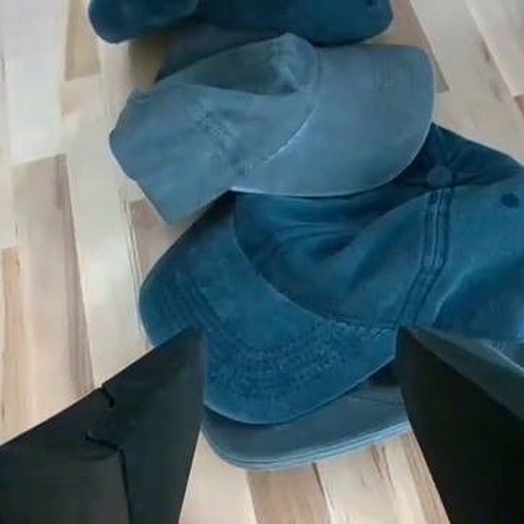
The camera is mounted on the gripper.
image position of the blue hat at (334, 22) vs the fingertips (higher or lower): Higher.
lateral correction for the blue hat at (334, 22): Right.
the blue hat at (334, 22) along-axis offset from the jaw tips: 246 mm.
